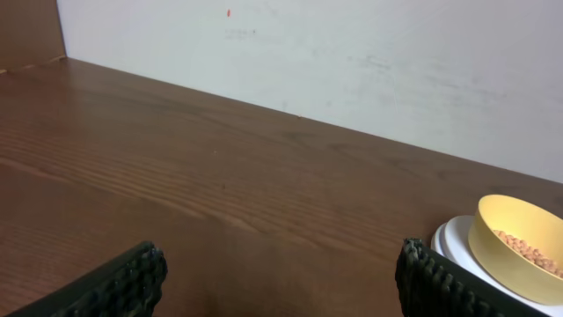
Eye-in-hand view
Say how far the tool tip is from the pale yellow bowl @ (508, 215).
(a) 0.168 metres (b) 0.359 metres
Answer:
b
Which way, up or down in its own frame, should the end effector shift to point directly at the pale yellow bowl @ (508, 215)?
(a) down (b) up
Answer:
a
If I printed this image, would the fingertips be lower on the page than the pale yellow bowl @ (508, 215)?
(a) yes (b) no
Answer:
a
